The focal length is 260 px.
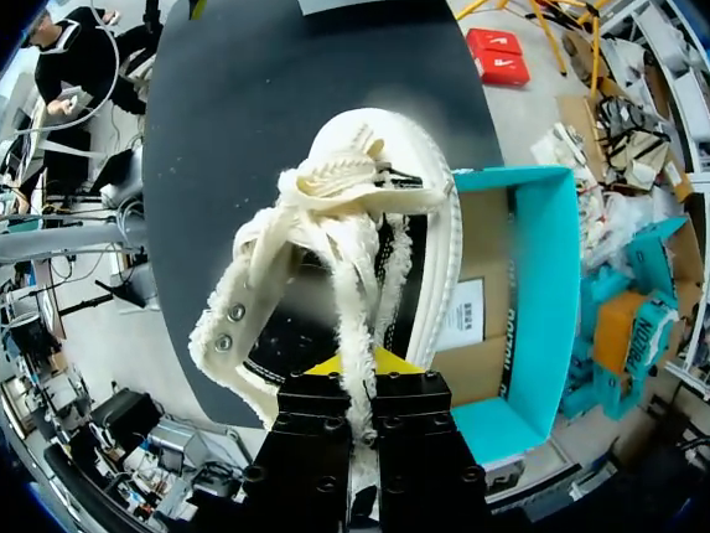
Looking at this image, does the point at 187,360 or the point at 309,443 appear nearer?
the point at 309,443

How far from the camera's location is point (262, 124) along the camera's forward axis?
0.366 meters

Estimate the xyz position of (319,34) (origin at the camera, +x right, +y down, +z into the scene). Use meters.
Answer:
(-0.072, -0.417, 0.330)

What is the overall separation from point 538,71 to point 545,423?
1674 millimetres

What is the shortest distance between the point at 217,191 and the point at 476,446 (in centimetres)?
59.6

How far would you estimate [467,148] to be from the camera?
0.350 m

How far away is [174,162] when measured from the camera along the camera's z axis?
38.7 cm

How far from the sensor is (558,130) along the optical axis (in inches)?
35.88

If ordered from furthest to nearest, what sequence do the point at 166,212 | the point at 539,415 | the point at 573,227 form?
the point at 166,212, the point at 539,415, the point at 573,227

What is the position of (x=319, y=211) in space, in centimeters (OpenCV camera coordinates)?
(-1.4, -2.1, 9.9)

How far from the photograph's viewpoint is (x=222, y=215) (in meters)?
0.395

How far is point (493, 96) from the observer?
97.2 cm

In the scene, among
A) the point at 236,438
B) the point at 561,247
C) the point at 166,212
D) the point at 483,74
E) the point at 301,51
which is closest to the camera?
the point at 561,247

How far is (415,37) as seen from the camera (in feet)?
1.050

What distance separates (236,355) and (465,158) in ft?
1.288

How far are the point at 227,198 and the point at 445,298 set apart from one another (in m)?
0.394

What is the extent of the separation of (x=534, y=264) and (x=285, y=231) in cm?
34.0

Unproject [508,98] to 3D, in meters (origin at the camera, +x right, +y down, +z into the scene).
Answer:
(0.781, -0.855, 0.962)

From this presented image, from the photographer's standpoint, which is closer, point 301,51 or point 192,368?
point 301,51

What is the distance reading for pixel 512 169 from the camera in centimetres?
20.5

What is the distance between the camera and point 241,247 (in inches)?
4.28

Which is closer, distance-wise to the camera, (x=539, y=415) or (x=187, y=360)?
(x=539, y=415)

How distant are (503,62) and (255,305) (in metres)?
1.487
